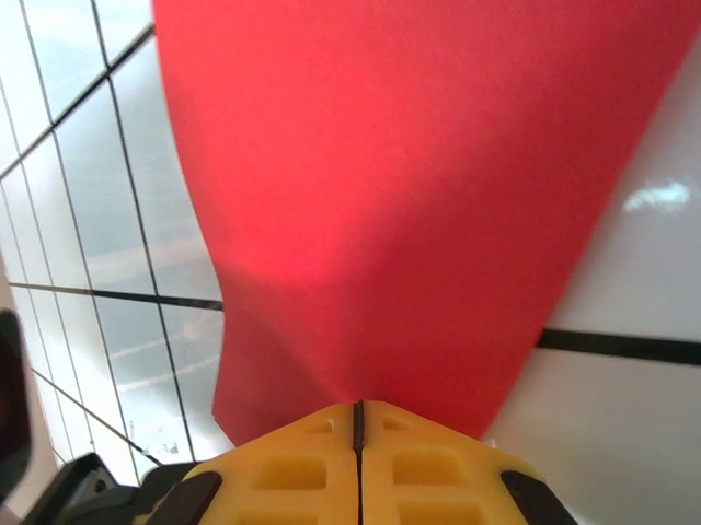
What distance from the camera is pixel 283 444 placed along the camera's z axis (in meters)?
0.072

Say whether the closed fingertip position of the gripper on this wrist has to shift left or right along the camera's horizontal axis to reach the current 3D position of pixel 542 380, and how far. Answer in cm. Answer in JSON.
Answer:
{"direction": "right", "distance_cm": 3.4}

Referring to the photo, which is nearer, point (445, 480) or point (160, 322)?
point (445, 480)

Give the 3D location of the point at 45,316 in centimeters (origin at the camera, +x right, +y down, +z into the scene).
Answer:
(-27.1, 4.4, 38.0)

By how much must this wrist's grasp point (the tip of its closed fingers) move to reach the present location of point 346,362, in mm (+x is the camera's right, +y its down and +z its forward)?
(-3, -10, 17)

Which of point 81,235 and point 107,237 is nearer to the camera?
point 107,237

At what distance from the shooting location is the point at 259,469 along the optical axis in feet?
0.218

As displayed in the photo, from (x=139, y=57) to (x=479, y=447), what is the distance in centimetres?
17.4

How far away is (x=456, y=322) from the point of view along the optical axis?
88 millimetres

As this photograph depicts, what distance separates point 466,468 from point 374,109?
67 mm

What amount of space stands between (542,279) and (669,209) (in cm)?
2.1

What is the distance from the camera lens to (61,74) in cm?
22.3

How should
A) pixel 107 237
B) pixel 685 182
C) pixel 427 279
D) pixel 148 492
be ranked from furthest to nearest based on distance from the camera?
pixel 107 237 > pixel 148 492 > pixel 427 279 > pixel 685 182

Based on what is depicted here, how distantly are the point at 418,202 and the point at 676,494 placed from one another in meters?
0.065

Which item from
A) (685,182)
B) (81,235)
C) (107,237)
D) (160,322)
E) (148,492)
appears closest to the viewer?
(685,182)

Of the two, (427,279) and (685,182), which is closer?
(685,182)

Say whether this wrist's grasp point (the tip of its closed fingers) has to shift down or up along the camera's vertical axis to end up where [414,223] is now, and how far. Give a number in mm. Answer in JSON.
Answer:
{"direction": "up", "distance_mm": 43}

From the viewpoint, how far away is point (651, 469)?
0.233ft

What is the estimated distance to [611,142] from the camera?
0.211 ft

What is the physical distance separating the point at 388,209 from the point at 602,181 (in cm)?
3.9

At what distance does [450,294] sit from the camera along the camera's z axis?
0.087 m

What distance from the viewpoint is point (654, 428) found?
0.069 metres

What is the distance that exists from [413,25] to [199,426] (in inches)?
7.22

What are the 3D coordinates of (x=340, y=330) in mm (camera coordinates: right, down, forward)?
(-3, 16, 109)

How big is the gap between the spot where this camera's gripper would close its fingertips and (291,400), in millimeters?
47

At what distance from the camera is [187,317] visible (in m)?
0.179

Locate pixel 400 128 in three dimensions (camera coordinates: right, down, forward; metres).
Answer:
(0.010, -0.027, 0.084)
